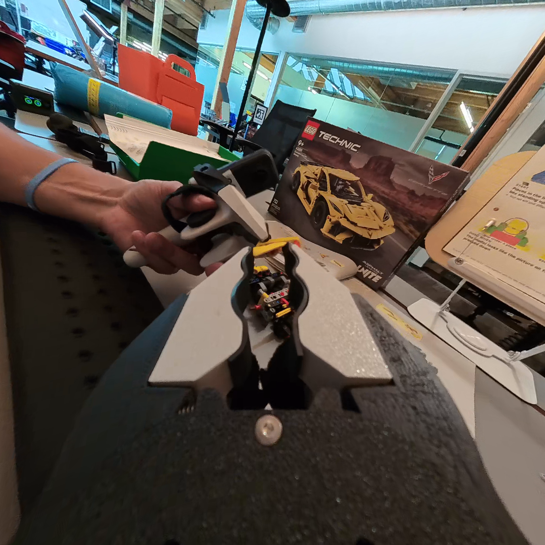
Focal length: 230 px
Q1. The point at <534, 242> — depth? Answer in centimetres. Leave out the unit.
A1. 35.9

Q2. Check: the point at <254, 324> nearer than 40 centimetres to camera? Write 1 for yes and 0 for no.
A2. 1

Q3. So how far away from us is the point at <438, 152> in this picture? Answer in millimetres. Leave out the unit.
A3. 3613

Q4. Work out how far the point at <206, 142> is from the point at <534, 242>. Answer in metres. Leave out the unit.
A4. 0.768

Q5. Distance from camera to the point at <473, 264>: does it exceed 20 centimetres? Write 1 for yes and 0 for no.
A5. 1

